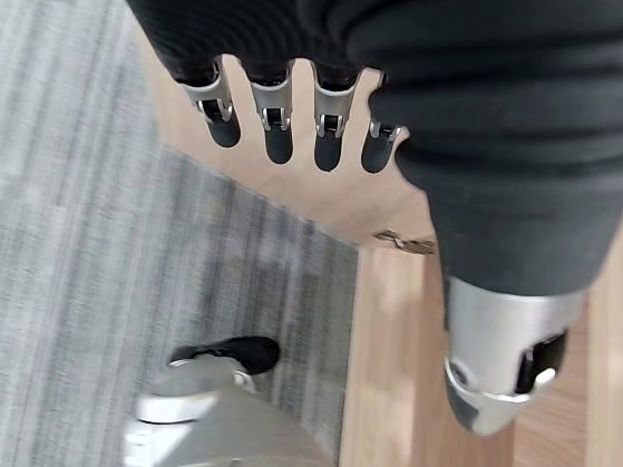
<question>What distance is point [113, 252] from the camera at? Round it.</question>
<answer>0.56 m.</answer>
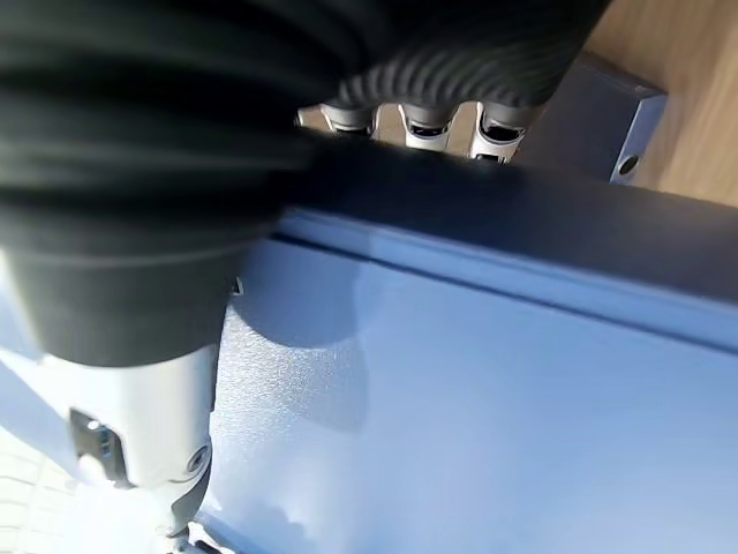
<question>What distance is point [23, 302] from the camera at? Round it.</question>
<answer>0.06 m.</answer>
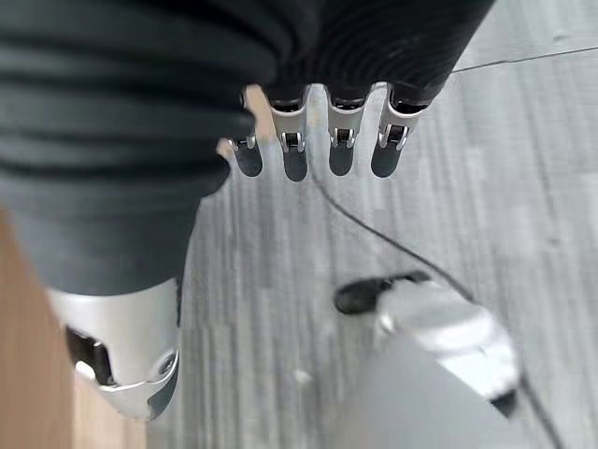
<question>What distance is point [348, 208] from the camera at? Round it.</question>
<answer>0.61 m.</answer>
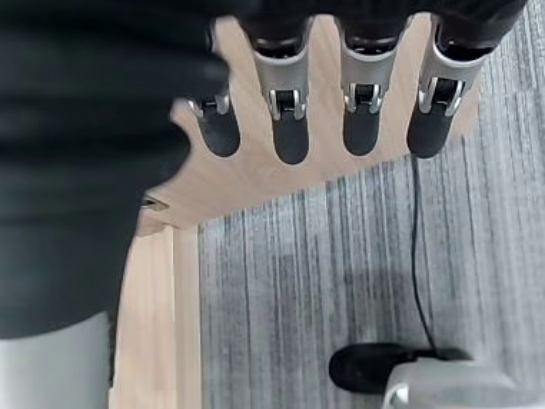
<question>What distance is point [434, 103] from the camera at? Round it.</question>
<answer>0.15 m.</answer>
